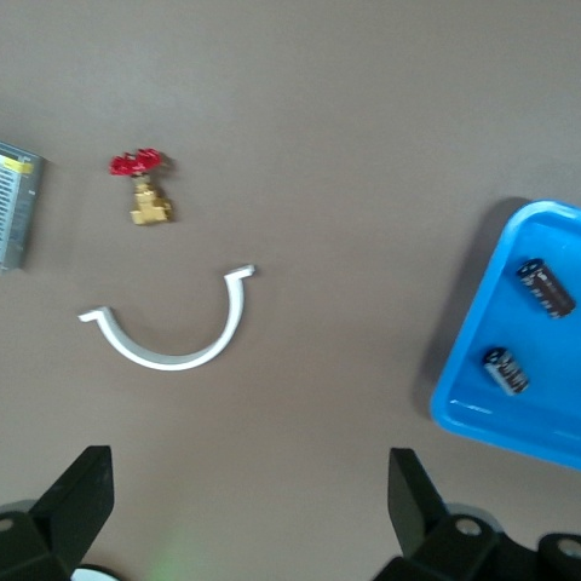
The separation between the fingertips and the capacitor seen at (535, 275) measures 415 mm.
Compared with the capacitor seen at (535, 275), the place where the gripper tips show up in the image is lower.
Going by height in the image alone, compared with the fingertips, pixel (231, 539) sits lower.
